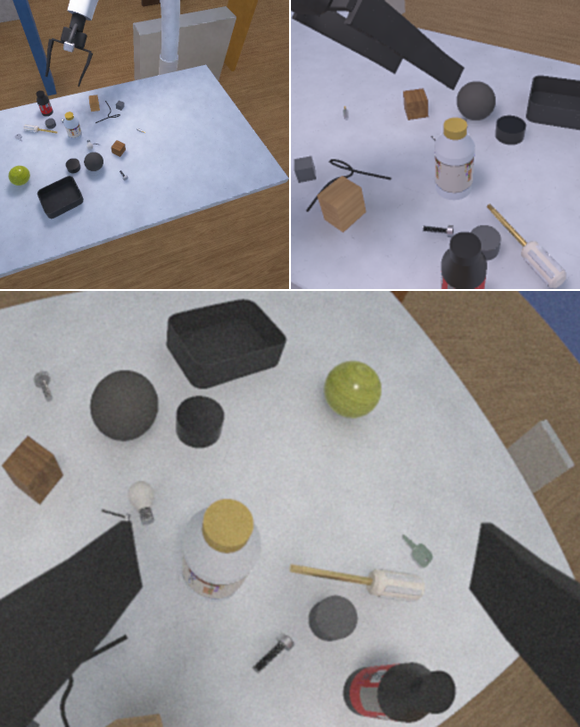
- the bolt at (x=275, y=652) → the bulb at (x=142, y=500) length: 0.166m.
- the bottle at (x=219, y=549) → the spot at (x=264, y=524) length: 0.130m.
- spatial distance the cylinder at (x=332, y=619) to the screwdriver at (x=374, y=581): 0.054m.
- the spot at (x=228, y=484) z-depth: 0.353m.
